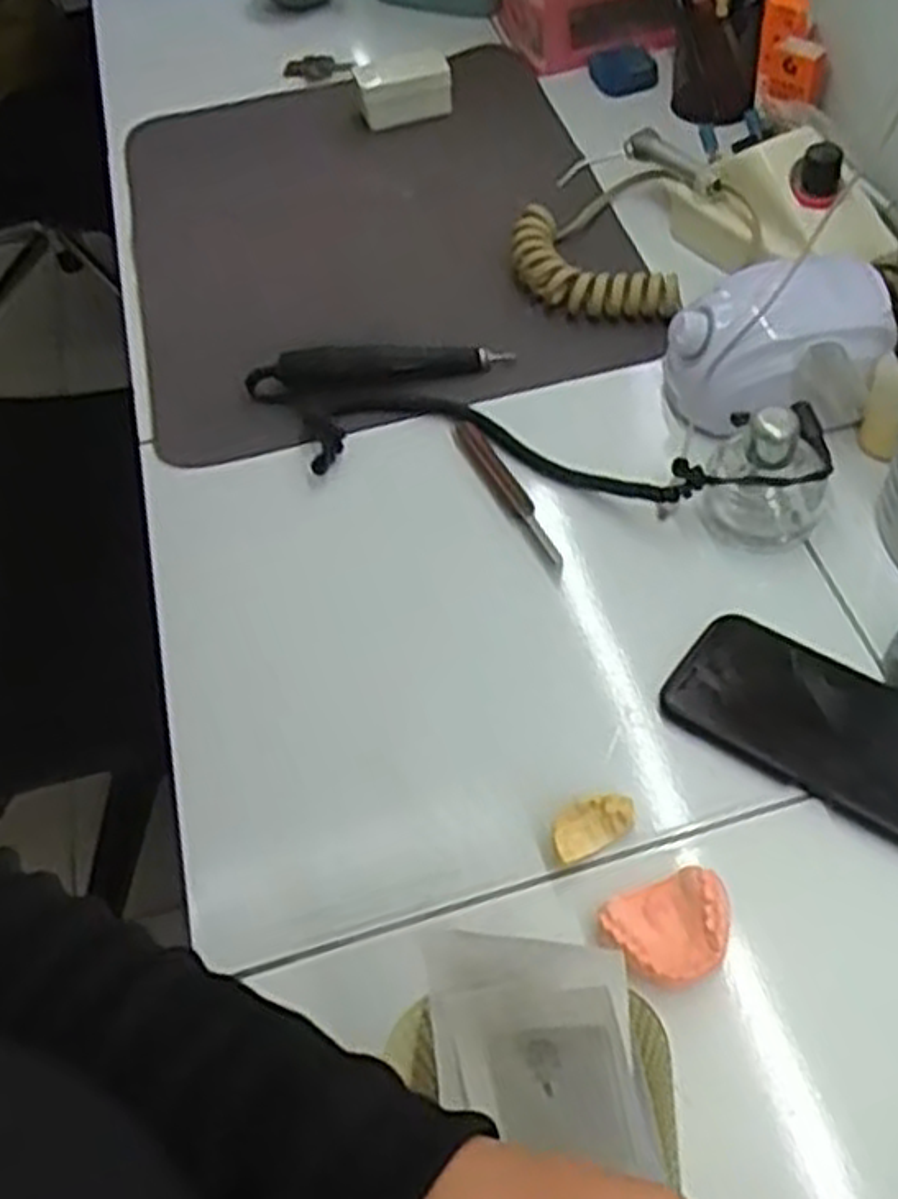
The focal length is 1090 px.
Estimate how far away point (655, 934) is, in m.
0.505
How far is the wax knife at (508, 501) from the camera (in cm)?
70.8
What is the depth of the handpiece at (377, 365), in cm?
77.9
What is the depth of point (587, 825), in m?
0.547
